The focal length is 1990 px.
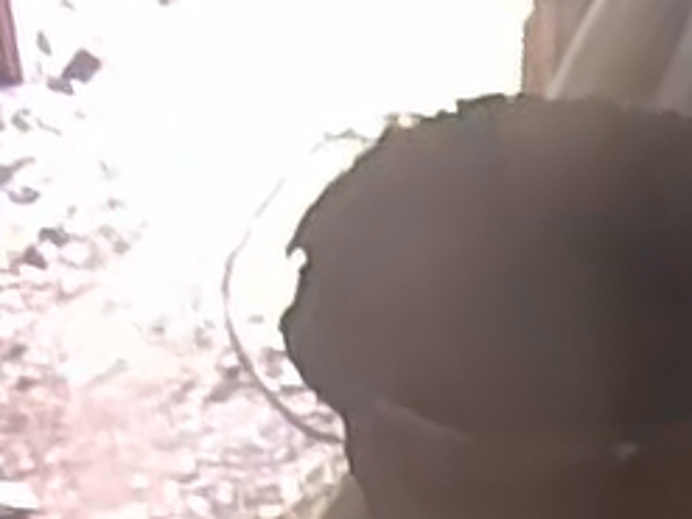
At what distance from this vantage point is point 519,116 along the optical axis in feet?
3.372

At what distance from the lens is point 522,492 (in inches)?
34.62

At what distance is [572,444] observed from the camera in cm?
85.3

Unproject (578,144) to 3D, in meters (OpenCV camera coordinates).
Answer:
(0.117, -0.058, 1.006)

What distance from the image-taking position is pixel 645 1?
5.197ft

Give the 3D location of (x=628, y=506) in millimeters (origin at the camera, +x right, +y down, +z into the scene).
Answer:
(125, 109, 874)

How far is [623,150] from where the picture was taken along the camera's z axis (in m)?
1.000

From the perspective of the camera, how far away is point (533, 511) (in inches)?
34.98

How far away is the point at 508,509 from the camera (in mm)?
891

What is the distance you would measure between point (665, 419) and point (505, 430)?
70mm

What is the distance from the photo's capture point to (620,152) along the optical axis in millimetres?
1000

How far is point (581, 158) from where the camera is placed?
0.996 m

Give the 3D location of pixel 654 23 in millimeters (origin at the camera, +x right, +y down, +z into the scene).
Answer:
(245, -188, 1582)

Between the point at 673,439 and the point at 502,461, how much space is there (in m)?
0.075
